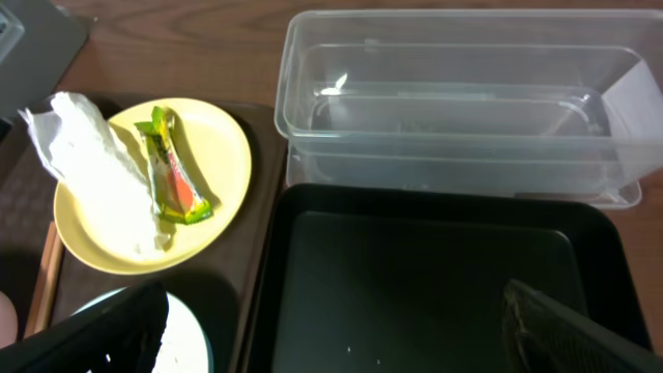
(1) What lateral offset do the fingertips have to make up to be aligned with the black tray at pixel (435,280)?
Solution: 90 millimeters right
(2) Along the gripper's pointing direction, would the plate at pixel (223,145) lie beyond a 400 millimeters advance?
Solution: no
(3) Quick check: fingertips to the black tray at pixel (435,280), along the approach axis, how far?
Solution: approx. 155 millimeters
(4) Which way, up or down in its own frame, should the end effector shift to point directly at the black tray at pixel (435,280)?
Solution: down
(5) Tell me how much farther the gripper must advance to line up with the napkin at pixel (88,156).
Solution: approx. 228 millimeters
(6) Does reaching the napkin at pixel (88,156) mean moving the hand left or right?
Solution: left
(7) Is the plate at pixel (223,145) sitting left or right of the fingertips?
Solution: left
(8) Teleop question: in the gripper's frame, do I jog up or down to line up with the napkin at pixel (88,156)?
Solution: down
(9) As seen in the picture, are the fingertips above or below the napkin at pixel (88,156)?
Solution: below
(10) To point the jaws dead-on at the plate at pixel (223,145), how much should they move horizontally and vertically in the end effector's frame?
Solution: 110 millimeters left, then 36 millimeters down
